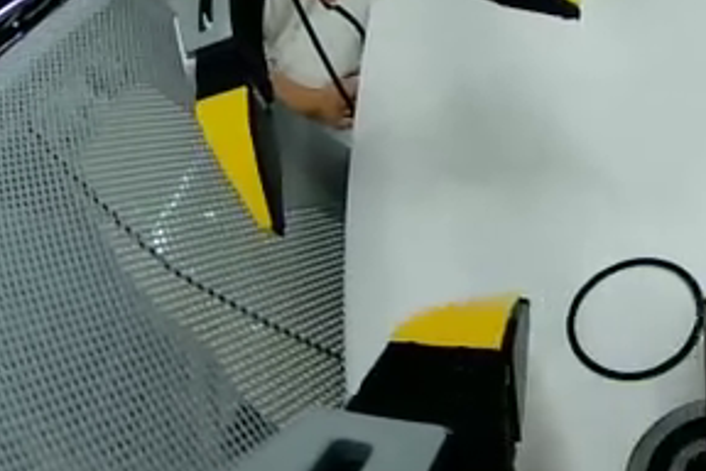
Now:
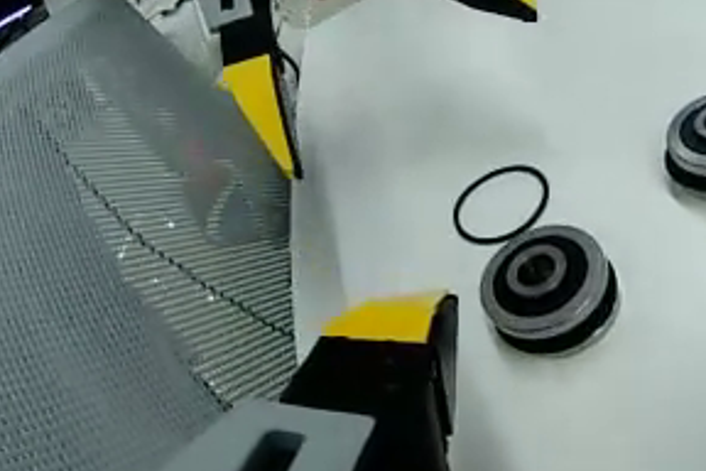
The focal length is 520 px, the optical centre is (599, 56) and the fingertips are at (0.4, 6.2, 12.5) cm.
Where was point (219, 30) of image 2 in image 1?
[195, 55]
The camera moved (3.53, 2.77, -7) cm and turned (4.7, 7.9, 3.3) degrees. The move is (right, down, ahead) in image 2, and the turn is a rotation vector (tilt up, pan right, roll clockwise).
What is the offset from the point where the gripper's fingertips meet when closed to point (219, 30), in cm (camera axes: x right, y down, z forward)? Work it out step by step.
In image 1: (195, 55)
Lens distortion: too large to triangulate
Estimated depth ≈ 16.4 cm
Right of the camera ≈ -14.9 cm
Down from the camera ≈ -1.0 cm
Offset = (right, down, depth) − fingertips = (-14.9, -1.0, 16.4) − (0.4, 6.2, 12.5) = (-15.3, -7.2, 3.9) cm
Between the fingers? no
